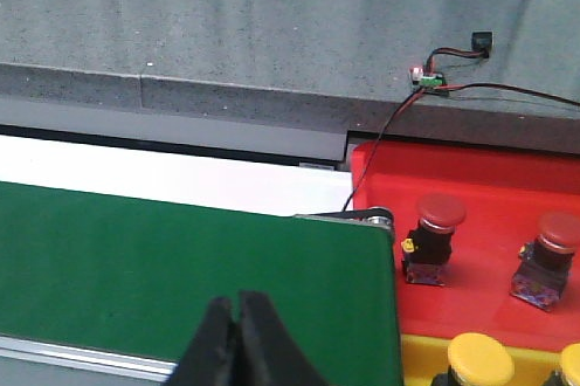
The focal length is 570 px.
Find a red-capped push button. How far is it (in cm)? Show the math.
Location: (442, 213)
Edges: (419, 212), (465, 212)
Span in the image = 465 - 419 = 46 px
Actual span ≈ 3.5 cm
Distance from the camera = focal length · actual span / span in the image = 570 · 3.5 / 46 = 43.4 cm
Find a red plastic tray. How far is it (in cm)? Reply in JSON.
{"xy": [505, 187], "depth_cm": 60.1}
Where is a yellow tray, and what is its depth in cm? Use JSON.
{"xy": [425, 353], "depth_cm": 41.4}
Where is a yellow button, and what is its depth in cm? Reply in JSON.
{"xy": [482, 363], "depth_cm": 34.2}
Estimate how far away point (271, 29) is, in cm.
69.7
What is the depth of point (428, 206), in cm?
46.1
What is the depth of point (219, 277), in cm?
40.3
